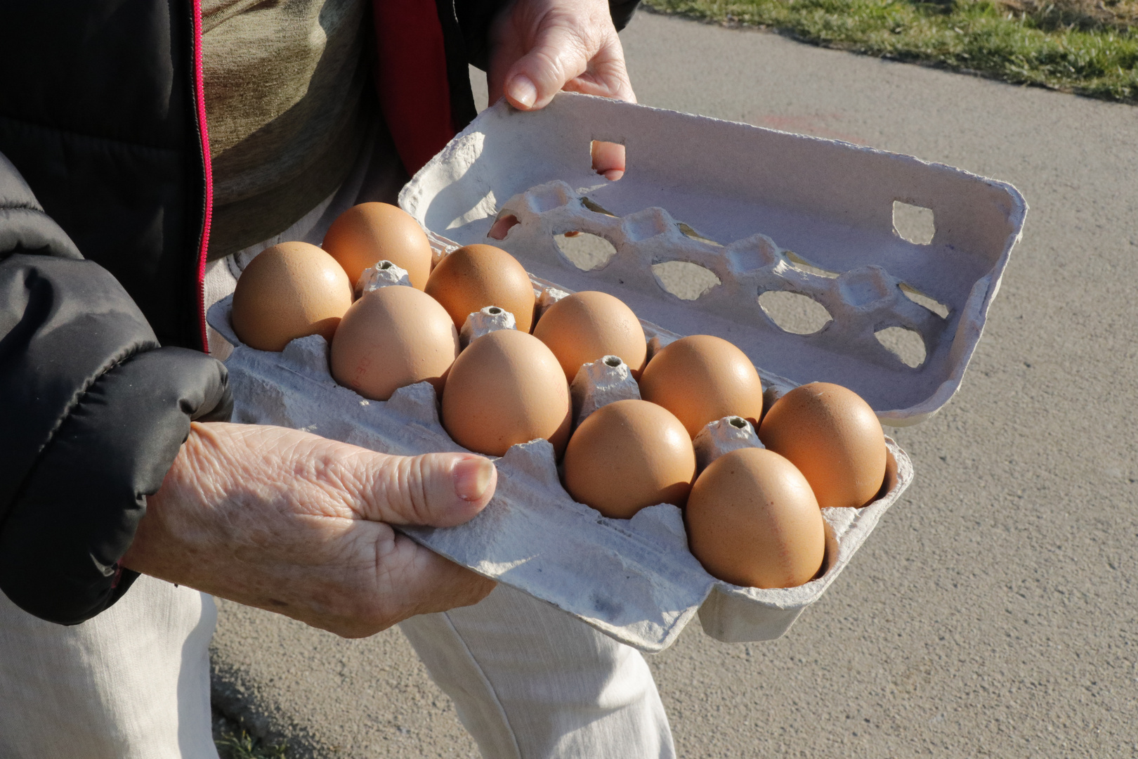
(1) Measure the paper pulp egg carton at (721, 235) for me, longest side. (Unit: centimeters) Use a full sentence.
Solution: The estimate for the length of the paper pulp egg carton at (721, 235) is 30.4 centimeters.
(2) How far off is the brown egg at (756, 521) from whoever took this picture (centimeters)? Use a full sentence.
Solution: From the lens, the brown egg at (756, 521) is about 42.9 centimeters away.
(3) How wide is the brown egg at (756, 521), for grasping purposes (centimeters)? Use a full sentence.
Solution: Measured across, the brown egg at (756, 521) comes to 4.5 centimeters.
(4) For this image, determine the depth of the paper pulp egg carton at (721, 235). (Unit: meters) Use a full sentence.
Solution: Measured from the camera, the paper pulp egg carton at (721, 235) is 0.590 meters away.
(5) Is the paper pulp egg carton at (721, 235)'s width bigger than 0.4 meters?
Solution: no
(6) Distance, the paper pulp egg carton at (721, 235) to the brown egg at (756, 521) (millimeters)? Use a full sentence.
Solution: The real-world distance between the paper pulp egg carton at (721, 235) and the brown egg at (756, 521) is approximately 189 millimeters.
